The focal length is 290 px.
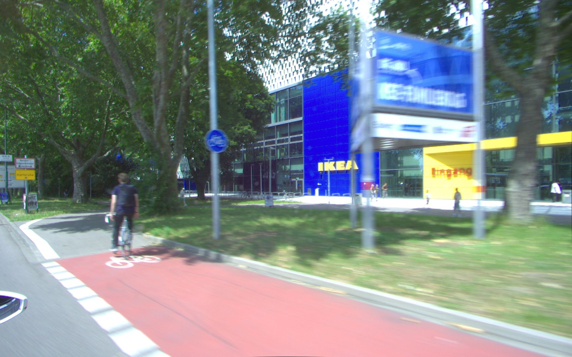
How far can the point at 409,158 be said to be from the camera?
56041 mm

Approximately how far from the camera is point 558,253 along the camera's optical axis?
554 cm

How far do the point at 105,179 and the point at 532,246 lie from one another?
56.7m

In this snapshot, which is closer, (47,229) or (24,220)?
(47,229)

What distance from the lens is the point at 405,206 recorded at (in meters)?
22.9

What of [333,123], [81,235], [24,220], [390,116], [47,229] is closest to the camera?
[390,116]

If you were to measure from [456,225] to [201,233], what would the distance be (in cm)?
821

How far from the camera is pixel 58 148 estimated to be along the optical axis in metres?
28.7

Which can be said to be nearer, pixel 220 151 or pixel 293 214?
pixel 220 151

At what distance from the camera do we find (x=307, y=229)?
29.5 feet

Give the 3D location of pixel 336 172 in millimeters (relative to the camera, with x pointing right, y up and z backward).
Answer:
(6235, 1354, -36138)

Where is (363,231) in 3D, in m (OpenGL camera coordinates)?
(2.20, -1.29, -8.36)

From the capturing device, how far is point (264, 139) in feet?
149

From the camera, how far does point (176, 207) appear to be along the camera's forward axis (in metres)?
13.6

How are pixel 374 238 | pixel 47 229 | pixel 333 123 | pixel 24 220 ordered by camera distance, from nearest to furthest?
pixel 374 238 → pixel 47 229 → pixel 24 220 → pixel 333 123

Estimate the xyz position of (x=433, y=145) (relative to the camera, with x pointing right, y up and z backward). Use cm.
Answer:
(382, 96, -760)

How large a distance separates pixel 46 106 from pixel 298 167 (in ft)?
123

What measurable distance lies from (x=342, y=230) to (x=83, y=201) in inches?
1030

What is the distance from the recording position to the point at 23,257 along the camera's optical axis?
691 cm

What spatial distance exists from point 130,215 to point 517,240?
8836 millimetres

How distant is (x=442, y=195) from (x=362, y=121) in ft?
84.7

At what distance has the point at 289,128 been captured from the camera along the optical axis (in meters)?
41.7
